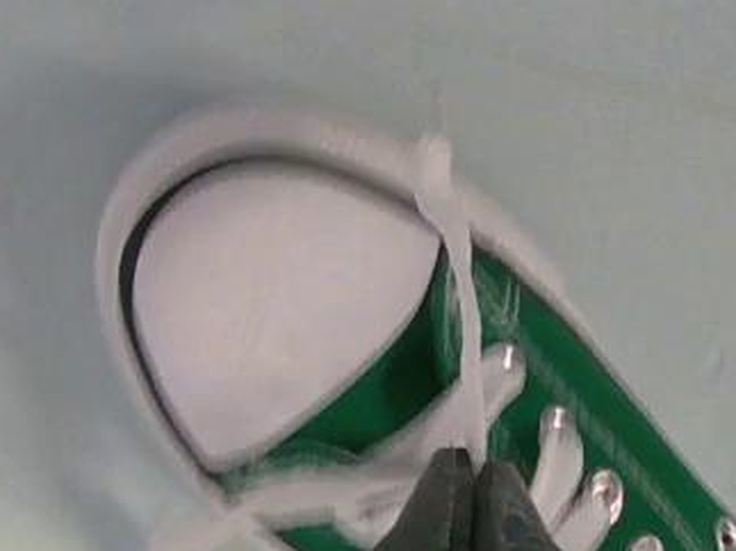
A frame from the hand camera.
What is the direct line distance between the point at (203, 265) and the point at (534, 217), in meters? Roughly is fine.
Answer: Roughly 0.09 m in a straight line.
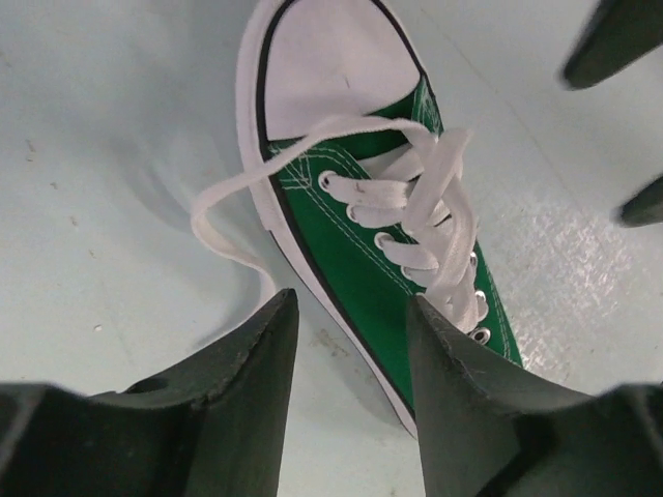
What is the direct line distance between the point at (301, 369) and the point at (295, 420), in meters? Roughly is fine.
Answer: Roughly 0.03 m in a straight line.
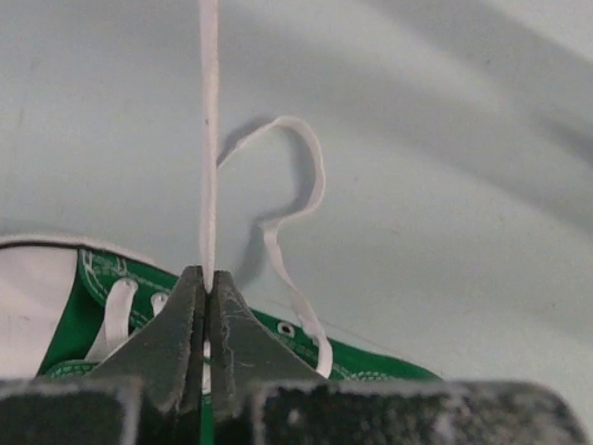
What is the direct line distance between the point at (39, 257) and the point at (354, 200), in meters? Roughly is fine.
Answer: Roughly 0.18 m in a straight line.
